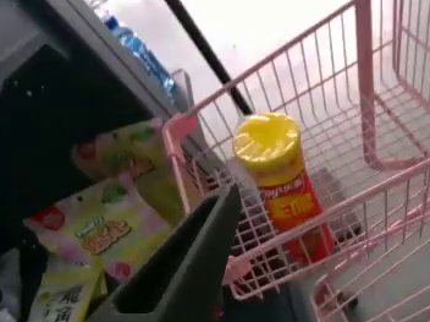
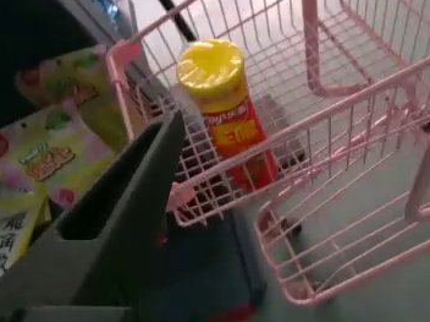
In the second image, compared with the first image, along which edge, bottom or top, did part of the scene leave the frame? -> top
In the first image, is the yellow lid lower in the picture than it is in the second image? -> yes
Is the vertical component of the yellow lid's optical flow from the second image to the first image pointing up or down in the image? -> down
